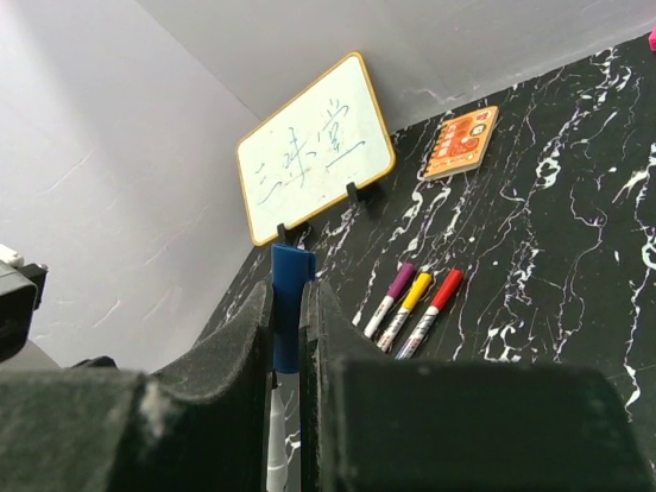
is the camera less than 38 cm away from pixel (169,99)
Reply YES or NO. NO.
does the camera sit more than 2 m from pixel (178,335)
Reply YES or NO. NO.
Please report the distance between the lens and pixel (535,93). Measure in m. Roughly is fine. 0.56 m.
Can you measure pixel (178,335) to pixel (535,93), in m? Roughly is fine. 0.66 m.
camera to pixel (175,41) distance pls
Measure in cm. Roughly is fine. 86 cm.
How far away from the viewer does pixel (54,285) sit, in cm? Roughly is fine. 71 cm.
